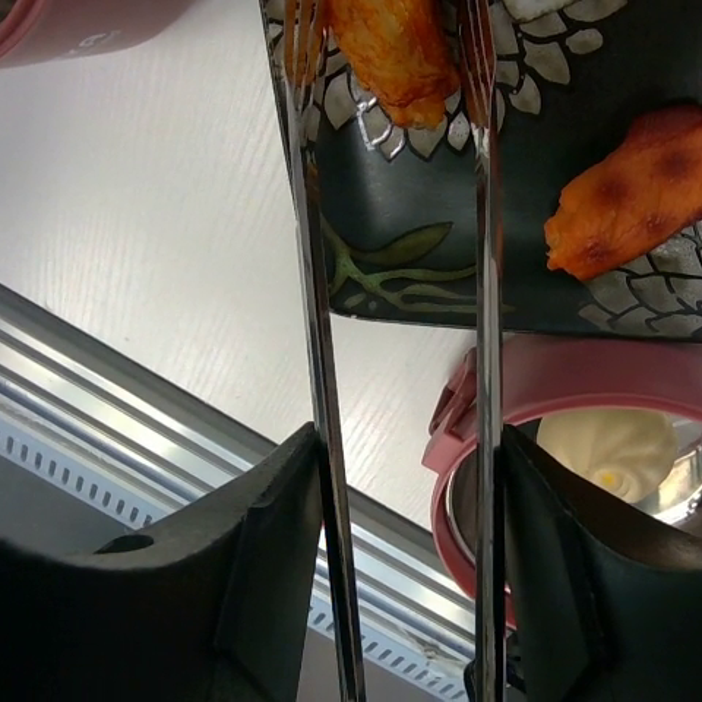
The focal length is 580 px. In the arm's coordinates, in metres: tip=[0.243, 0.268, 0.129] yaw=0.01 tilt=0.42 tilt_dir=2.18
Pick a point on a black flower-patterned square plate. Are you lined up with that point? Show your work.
Black flower-patterned square plate: pixel (593, 65)
Where the gripper would land: (471, 282)
Gap right in the image ~ 0.037 m
Gap up in the image ~ 0.081 m
Image right, in the arm's axes = (cos(yaw), sin(yaw)) = (cos(0.01), sin(0.01)) = (1.000, 0.010)
Image up, in the arm's axes = (-sin(yaw), cos(yaw)) = (-0.010, 1.000)
Move = gap right * image right + gap up * image up = 0.037 * (1.000, 0.010) + 0.081 * (-0.010, 1.000) = (0.036, 0.081) m
Goal = tip + move = (0.243, 0.268) + (0.036, 0.081) = (0.279, 0.349) m
Length of the move = sqrt(0.036**2 + 0.081**2) = 0.089 m
Lined up (within 0.02 m)? 0.089 >= 0.02, so no
